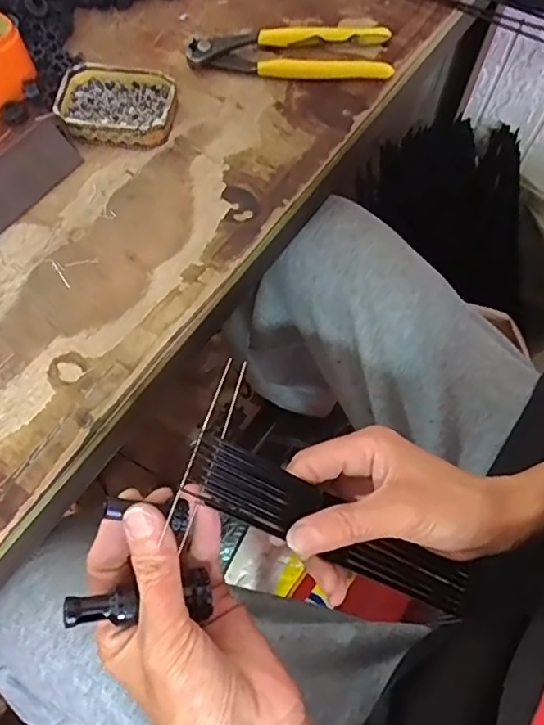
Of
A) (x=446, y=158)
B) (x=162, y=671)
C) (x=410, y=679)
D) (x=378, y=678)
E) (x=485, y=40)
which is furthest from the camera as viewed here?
(x=446, y=158)

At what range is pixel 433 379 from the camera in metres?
0.439

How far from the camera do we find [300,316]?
0.484 meters

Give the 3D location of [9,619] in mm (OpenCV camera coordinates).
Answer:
(-171, 167, 359)

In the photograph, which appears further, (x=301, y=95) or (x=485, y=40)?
(x=485, y=40)

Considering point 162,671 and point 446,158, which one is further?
point 446,158

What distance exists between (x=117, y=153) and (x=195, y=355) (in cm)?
65.6

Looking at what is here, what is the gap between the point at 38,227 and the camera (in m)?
0.400

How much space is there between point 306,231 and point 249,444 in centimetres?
68.7

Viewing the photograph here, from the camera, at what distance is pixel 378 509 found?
0.922 feet

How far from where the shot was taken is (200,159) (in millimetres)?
423

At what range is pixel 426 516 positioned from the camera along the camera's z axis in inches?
11.14

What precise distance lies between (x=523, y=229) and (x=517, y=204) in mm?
38

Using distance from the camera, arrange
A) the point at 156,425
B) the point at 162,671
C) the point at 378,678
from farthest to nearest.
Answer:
1. the point at 156,425
2. the point at 378,678
3. the point at 162,671

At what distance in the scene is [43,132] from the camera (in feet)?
1.347

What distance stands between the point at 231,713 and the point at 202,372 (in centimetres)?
86.0

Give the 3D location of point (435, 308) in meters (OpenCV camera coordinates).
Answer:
(0.131, -0.043, 0.442)

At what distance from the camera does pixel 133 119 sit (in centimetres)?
42.7

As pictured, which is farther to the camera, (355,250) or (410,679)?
(355,250)

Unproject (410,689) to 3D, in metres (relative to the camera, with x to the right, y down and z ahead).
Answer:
(0.091, 0.216, 0.364)

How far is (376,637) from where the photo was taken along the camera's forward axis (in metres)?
0.426

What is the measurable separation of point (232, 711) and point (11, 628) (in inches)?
7.93

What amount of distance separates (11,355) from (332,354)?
0.247 meters
